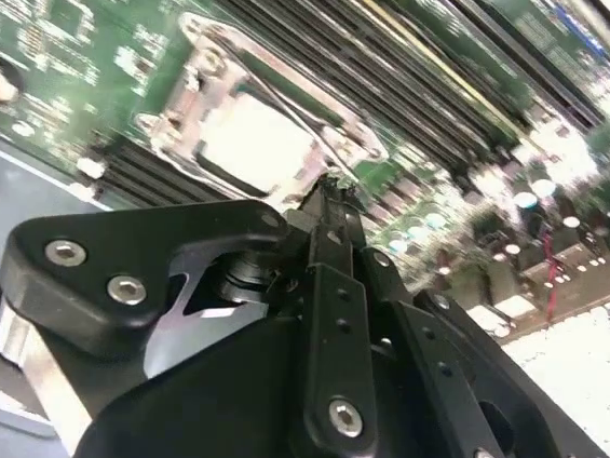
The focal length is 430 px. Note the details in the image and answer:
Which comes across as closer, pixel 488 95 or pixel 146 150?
pixel 488 95

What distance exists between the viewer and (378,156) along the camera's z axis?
19.7 centimetres

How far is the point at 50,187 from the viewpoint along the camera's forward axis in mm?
228

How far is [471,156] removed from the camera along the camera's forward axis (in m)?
0.185

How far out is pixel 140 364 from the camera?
2.82 inches

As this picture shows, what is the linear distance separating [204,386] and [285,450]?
0.60 inches

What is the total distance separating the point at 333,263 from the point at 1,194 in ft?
0.619

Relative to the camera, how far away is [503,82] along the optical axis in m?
0.167

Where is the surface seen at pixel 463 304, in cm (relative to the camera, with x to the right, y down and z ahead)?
(8.5, 4.0, 23.0)

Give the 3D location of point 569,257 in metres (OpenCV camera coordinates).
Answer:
(0.128, 0.014, 0.206)

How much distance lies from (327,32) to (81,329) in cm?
13.6

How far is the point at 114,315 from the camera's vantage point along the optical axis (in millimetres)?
65

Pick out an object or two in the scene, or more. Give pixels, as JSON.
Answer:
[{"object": "thin wire locking lever", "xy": [302, 121]}]

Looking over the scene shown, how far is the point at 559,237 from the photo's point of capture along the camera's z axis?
0.208 metres

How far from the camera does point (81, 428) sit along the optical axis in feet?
0.203

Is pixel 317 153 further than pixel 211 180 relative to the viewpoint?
No

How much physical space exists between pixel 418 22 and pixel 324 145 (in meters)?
0.062

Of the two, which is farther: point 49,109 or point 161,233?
point 49,109
